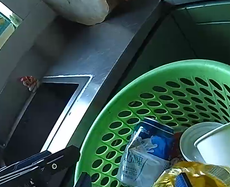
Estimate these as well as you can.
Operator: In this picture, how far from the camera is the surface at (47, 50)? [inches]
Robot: 33.2 in
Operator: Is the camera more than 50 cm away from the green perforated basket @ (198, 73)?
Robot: no
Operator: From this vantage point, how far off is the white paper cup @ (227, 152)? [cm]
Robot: 18.7 cm
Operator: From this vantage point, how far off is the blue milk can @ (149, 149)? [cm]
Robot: 28.4 cm
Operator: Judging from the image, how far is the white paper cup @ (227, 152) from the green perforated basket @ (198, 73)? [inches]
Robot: 4.3 in
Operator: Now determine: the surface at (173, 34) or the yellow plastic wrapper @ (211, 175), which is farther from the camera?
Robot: the surface at (173, 34)
